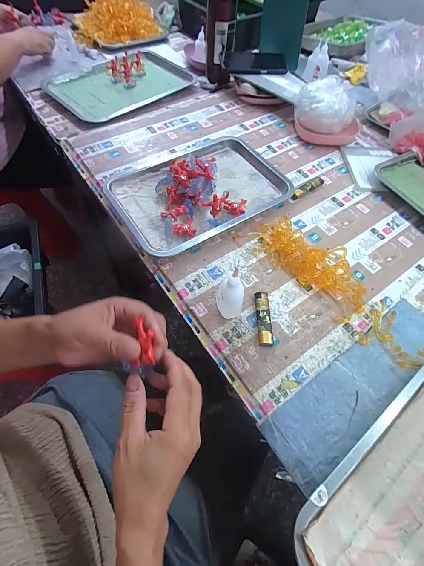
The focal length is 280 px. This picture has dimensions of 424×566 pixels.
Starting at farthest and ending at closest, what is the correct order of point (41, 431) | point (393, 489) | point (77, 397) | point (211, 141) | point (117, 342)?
point (211, 141) > point (77, 397) > point (41, 431) > point (393, 489) > point (117, 342)

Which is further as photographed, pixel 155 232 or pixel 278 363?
pixel 155 232

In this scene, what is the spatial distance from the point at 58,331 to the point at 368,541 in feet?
1.211

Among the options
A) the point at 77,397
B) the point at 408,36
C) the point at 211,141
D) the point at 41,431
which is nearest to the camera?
the point at 41,431

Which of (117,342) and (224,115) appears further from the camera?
(224,115)

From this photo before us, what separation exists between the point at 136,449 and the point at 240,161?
536mm

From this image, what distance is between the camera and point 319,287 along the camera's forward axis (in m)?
0.435

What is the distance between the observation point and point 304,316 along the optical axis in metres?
0.414

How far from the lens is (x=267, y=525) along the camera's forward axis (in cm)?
83.2

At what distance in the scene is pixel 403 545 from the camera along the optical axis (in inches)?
11.24

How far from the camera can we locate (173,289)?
1.405 feet

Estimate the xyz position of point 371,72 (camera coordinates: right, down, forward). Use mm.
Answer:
(423, -557, 750)

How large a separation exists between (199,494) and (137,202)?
1.576ft

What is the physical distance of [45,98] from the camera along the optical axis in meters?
0.724

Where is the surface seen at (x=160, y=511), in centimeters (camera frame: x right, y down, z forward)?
(-4.3, 18.8, 23.7)

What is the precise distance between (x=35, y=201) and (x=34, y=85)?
690 millimetres

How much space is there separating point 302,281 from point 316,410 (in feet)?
0.598

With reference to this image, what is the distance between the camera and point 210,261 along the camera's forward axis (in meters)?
0.454

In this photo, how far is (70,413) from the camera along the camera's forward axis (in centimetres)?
43.3

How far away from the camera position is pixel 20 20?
84.2 cm

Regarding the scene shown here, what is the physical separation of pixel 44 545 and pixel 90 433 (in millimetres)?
155

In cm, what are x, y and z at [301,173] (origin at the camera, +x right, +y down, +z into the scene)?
(18.1, -22.2, 57.6)

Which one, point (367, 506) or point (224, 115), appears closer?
point (367, 506)
